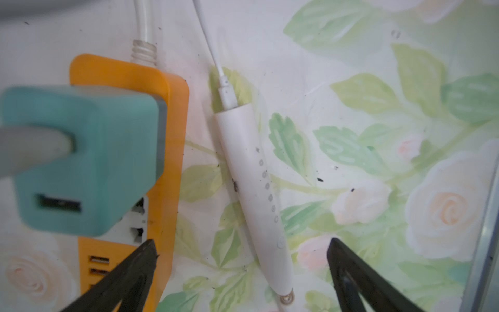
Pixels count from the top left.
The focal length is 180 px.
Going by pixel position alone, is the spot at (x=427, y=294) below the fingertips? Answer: yes
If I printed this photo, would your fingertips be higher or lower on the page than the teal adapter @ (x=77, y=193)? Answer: lower
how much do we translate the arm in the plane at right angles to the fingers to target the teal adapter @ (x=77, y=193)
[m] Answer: 0.048 metres left, then 0.055 metres up
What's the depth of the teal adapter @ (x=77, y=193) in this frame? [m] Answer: 0.051 metres
